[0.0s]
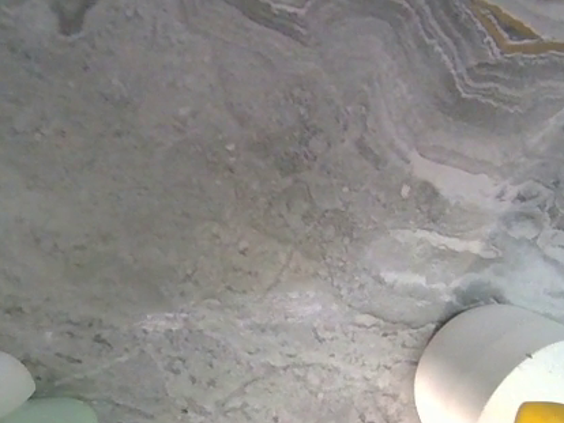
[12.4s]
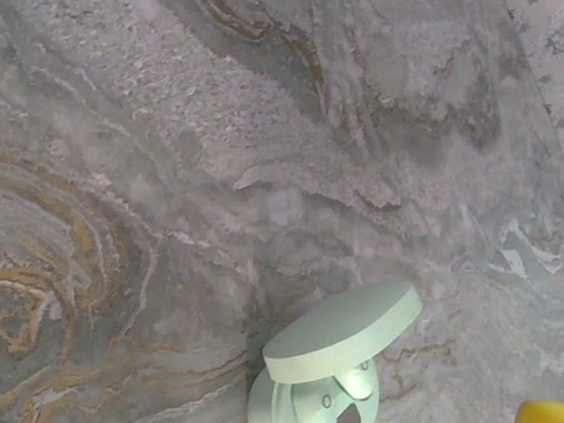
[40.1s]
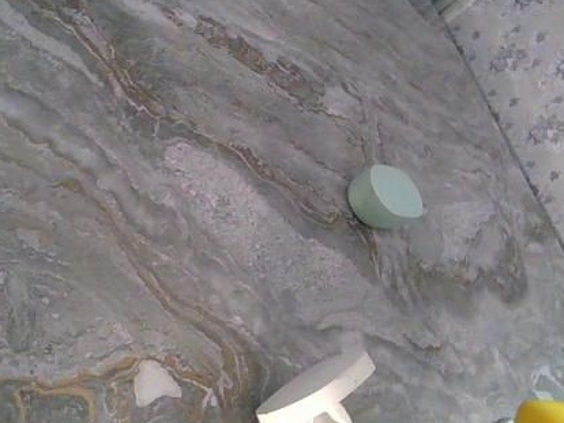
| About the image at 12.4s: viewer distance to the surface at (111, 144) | 0.165 metres |
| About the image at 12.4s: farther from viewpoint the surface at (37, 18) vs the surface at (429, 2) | the surface at (429, 2) |
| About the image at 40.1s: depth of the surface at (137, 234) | 0.237 metres |
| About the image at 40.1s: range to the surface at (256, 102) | 0.352 metres |
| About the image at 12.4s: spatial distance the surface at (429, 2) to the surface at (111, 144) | 0.326 metres |
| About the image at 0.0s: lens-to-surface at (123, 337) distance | 0.099 metres |
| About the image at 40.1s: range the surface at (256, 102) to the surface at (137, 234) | 0.149 metres |
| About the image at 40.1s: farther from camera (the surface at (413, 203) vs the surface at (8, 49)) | the surface at (413, 203) |
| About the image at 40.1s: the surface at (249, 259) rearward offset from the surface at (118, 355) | 0.077 metres |
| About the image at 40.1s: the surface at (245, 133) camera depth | 0.329 metres |
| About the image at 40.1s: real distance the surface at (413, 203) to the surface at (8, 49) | 0.270 metres |
